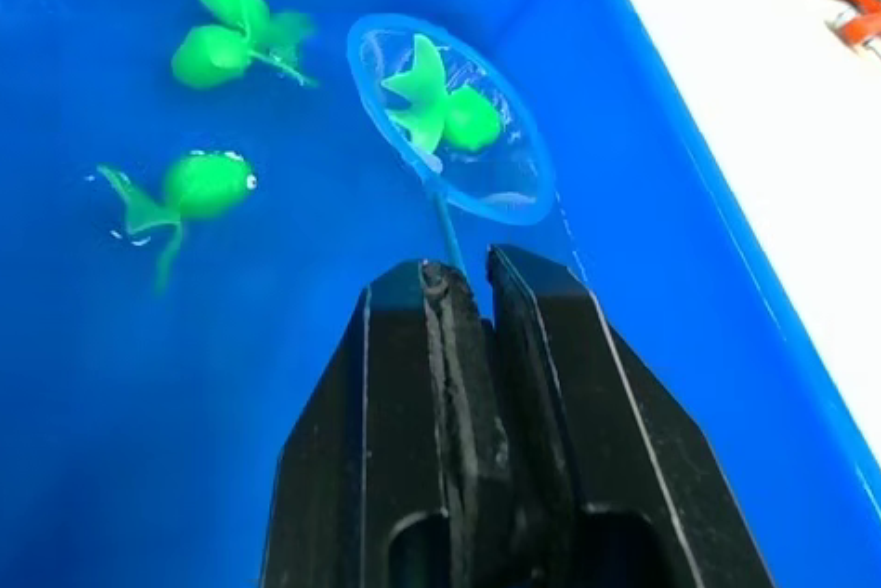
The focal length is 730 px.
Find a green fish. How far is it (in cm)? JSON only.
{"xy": [205, 185], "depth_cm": 17.6}
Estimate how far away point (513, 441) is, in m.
0.07
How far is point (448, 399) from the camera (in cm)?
6.5
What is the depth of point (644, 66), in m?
0.21
